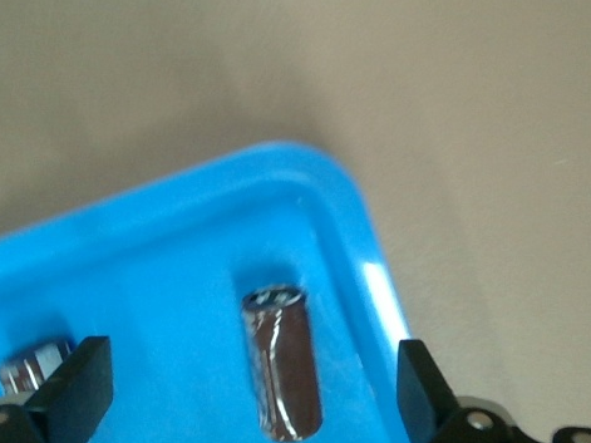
Please report the distance between the lens and the dark shiny electrolytic capacitor. 209 millimeters
Can you estimate how wide the dark shiny electrolytic capacitor actually is? 28 millimeters
Please tell me how long the dark shiny electrolytic capacitor is. 69 millimeters
Checking: how far is the tray at (170, 252) from the dark shiny electrolytic capacitor at (284, 365)? 73 millimeters
